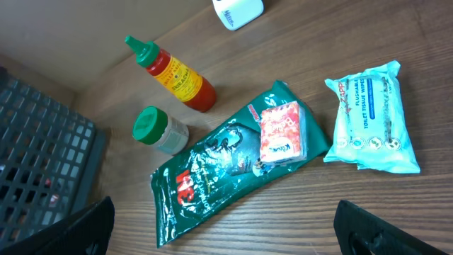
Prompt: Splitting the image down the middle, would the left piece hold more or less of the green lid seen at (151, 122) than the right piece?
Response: More.

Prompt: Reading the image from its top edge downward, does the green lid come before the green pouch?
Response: Yes.

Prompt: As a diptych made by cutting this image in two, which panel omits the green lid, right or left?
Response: Right.

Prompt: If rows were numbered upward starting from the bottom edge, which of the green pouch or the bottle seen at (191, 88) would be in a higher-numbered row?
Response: The bottle.

